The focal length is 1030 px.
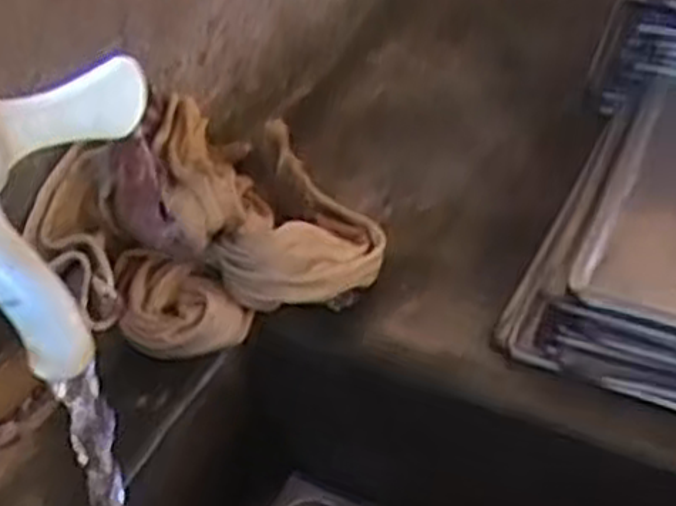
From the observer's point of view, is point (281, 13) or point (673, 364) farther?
point (281, 13)

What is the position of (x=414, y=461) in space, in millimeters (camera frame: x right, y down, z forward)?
(57, 155, 763)

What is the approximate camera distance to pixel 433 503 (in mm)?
783

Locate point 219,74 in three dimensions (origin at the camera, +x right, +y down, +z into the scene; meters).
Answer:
(-0.104, -0.157, 0.903)

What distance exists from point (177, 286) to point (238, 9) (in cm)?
30.8

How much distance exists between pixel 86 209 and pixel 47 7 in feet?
0.508

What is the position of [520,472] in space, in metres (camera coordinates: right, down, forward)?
(0.127, 0.154, 0.725)

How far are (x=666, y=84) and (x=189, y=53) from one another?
420 mm

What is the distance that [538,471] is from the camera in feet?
2.353

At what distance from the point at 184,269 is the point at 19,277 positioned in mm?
446

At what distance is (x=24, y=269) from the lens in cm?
28.2

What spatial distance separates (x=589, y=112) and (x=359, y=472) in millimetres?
423

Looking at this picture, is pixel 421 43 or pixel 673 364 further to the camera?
pixel 421 43

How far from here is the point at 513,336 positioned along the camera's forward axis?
73.3cm

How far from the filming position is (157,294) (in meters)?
0.698

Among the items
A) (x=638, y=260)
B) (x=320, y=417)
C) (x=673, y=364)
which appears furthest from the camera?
(x=638, y=260)

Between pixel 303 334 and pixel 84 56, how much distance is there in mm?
250

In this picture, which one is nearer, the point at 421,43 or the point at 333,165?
the point at 333,165

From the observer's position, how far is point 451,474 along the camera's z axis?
75.7 centimetres

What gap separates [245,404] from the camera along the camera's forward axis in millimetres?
786

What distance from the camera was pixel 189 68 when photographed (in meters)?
0.862

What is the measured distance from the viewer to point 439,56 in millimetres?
1028

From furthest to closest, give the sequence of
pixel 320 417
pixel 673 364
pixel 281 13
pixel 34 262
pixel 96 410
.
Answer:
pixel 281 13
pixel 320 417
pixel 673 364
pixel 96 410
pixel 34 262
